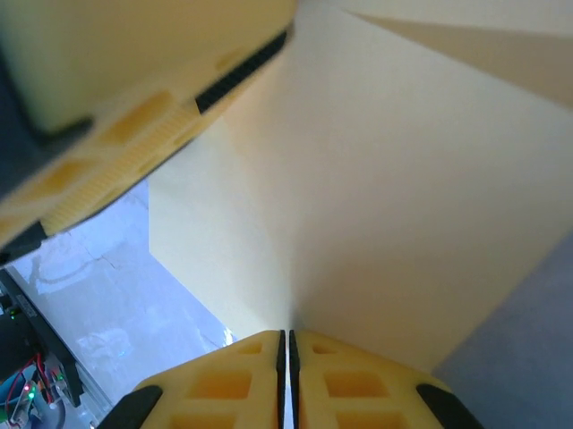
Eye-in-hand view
[request] Give me the depth of the spot at pixel <21, 63>.
[reply] 1.0 inches
[request] What's the camera depth reading for the spot at pixel <185, 298>?
[reply] 5.1 inches
[request] How far is the spot at pixel <185, 298> to the spot at pixel <276, 170>?
[reply] 2.9 inches
[request] How far into the scene is the spot at pixel <303, 340>, counting from the camera?
[reply] 3.2 inches
[request] How much distance separates the camera from the spot at pixel <243, 96>?
[reply] 3.1 inches
[request] Find the depth of the spot at pixel <331, 35>.
[reply] 2.4 inches
